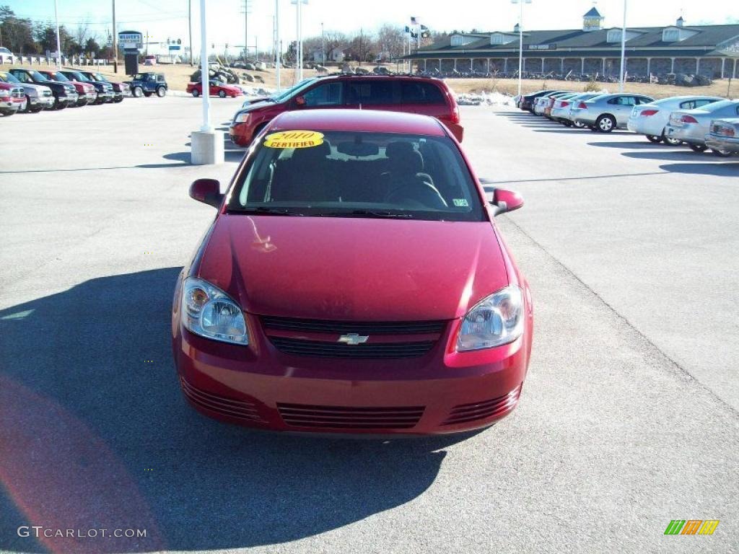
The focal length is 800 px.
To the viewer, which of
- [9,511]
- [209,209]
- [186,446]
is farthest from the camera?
[209,209]

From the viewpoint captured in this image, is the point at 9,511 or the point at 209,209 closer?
the point at 9,511

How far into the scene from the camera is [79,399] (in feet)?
14.8

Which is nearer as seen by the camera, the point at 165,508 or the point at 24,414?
the point at 165,508

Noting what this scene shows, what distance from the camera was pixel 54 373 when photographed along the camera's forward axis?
4922mm

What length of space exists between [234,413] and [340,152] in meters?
2.23

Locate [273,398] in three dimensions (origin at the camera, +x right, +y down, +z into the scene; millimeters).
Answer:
(-427, 538, 3525)

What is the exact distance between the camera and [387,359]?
355 centimetres

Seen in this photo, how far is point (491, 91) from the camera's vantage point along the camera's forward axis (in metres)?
69.0

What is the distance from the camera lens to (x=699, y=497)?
143 inches

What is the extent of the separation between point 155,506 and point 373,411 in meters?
1.02

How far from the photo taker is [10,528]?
10.6 feet

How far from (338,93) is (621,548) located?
49.7 ft

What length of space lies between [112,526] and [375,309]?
1.43 meters

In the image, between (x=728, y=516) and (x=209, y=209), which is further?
(x=209, y=209)

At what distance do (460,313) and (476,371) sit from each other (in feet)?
0.92

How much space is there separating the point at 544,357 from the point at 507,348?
71.0 inches

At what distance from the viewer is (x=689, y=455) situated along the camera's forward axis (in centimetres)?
406

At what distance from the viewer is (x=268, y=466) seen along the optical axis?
3.84 metres

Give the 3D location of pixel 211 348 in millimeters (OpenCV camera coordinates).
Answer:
(-725, 327, 3662)

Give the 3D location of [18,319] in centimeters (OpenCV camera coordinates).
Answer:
(-263, 32, 597)

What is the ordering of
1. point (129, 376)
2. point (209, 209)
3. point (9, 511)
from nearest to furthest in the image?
point (9, 511), point (129, 376), point (209, 209)

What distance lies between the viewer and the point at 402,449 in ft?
13.3
